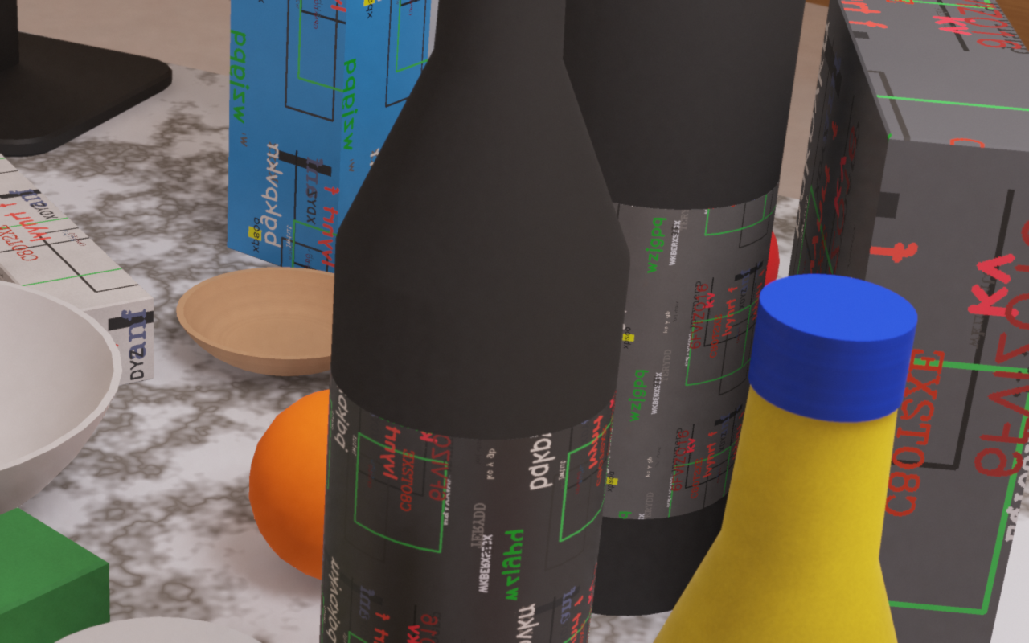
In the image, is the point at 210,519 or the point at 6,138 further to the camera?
the point at 6,138

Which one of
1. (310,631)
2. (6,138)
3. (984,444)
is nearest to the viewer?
(984,444)

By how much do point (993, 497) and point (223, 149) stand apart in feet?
1.91

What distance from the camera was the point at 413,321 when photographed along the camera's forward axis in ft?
1.53

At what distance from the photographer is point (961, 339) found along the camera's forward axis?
57.2cm

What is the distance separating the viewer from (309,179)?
0.90 metres

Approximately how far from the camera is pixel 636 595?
0.68m

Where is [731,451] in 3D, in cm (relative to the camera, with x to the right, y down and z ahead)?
(7.6, 4.5, 67.3)

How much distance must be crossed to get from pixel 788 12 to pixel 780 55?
0.55 inches

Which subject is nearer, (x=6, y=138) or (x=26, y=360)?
(x=26, y=360)

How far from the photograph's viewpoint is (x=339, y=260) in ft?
1.59

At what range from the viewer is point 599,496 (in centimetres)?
51.1

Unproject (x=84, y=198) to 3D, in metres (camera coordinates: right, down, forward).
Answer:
(-0.221, -0.063, 0.986)

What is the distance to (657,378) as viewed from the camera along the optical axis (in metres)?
0.64

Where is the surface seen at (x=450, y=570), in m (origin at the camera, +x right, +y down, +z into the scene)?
(-0.016, 0.064, 0.492)

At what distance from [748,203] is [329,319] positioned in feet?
0.96

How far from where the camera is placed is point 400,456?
482mm

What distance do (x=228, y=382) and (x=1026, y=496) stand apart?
0.33m

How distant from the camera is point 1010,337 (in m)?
0.57

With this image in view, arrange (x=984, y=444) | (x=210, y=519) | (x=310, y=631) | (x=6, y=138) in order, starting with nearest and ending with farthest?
(x=984, y=444), (x=310, y=631), (x=210, y=519), (x=6, y=138)

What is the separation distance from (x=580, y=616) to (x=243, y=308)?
1.244ft

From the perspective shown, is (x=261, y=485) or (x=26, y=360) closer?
(x=261, y=485)

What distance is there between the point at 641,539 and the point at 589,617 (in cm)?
13.4
